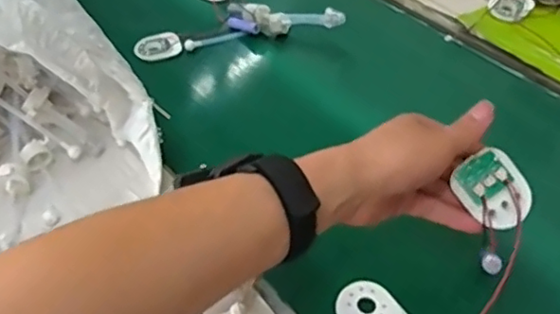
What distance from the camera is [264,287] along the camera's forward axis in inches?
20.78

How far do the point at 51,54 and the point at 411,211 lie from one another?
321 millimetres

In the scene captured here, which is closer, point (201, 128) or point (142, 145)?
point (142, 145)

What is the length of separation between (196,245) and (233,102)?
519 mm

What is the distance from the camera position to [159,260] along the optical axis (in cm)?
32.4

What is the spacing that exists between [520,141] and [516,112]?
3.5 cm

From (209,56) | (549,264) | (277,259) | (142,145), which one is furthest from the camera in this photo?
(209,56)

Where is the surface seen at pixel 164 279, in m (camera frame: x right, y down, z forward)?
(-0.060, 0.062, 0.328)

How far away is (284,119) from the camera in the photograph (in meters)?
0.860

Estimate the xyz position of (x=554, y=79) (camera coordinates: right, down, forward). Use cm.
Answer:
(31.6, -9.1, 70.7)

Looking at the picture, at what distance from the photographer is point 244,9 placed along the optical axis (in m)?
0.795

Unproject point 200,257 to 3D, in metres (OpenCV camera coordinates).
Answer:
(-0.043, 0.053, 0.338)

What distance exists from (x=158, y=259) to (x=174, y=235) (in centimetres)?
1.5

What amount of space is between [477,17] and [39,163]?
0.556 metres

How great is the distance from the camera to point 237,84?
823 mm

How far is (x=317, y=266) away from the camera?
0.598 metres

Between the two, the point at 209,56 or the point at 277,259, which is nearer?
the point at 277,259

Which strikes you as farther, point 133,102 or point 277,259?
point 133,102

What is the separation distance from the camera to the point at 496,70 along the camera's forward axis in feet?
2.417

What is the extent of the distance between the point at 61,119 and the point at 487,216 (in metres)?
0.437

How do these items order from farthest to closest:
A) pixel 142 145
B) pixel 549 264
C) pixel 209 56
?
pixel 209 56
pixel 549 264
pixel 142 145

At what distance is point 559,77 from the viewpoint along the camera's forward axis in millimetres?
707

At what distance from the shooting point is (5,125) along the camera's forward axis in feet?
2.161
